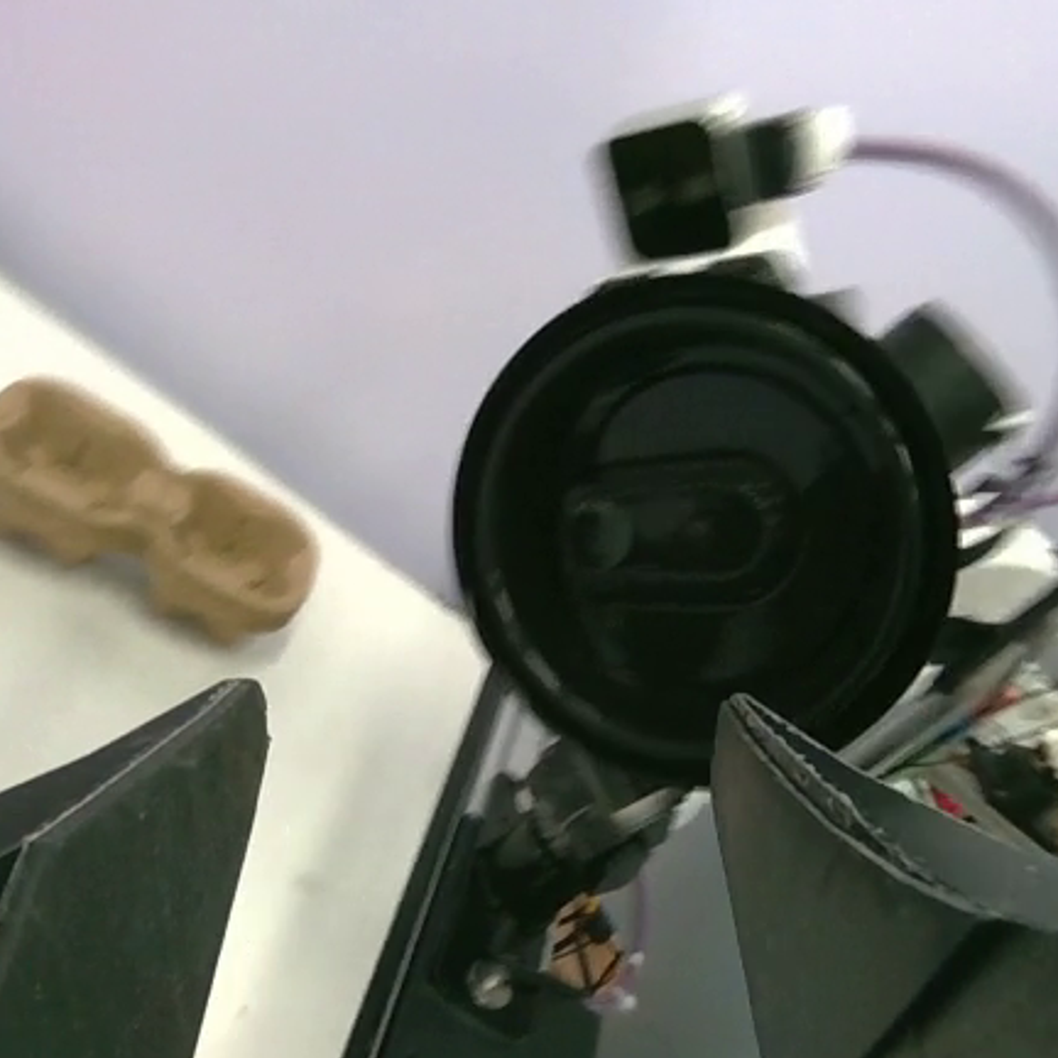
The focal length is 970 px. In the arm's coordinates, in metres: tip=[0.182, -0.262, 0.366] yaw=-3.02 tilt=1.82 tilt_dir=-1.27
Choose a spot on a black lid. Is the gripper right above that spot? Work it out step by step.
Black lid: pixel (704, 515)
Going straight down, the gripper lands: below the image
Offset right in the image ~ 0.026 m
Offset up in the image ~ 0.045 m
Image right, in the arm's axes = (cos(yaw), sin(yaw)) = (cos(-3.02), sin(-3.02)) = (-0.993, -0.121)
Image up, in the arm's axes = (-sin(yaw), cos(yaw)) = (0.121, -0.993)
Move = offset right * image right + offset up * image up = 0.026 * (-0.993, -0.121) + 0.045 * (0.121, -0.993) = (-0.020, -0.048) m
Target = tip + move = (0.182, -0.262) + (-0.020, -0.048) = (0.162, -0.310) m
Distance to move = sqrt((-0.020)**2 + (-0.048)**2) = 0.052 m
Lined up (within 0.02 m)? 0.052 >= 0.02, so no
